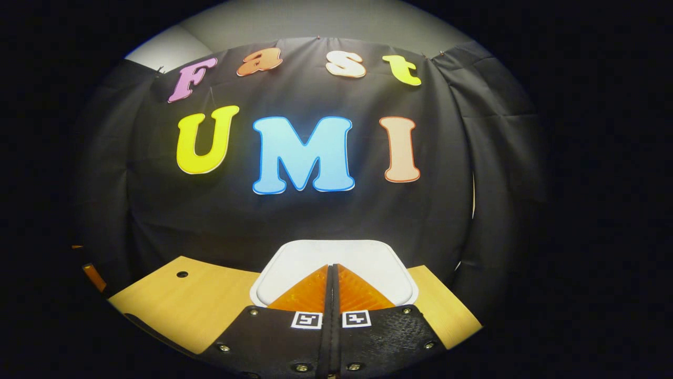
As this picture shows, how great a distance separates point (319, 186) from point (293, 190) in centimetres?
8.8

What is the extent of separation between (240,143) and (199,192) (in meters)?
0.260

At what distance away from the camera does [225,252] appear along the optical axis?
1.718ft

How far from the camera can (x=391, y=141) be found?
56.6 centimetres

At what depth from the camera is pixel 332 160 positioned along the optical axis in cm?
54.2

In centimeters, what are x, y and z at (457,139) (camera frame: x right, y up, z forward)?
(57.9, 28.7, 57.6)

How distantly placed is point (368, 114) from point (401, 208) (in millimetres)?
421

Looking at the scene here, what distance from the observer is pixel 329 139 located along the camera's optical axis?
0.534 metres

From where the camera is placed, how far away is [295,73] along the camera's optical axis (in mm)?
499

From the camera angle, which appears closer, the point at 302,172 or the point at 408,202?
the point at 302,172

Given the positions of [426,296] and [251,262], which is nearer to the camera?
[426,296]

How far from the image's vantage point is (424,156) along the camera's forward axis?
59.1cm

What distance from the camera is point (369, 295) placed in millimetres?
94

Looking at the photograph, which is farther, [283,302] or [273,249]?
[273,249]

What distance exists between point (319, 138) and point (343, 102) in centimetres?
19.5

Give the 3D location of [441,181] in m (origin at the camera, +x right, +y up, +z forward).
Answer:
(0.464, 0.057, 0.598)

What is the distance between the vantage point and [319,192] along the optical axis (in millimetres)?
552

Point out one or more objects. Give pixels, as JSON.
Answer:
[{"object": "light wooden table", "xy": [173, 300]}]
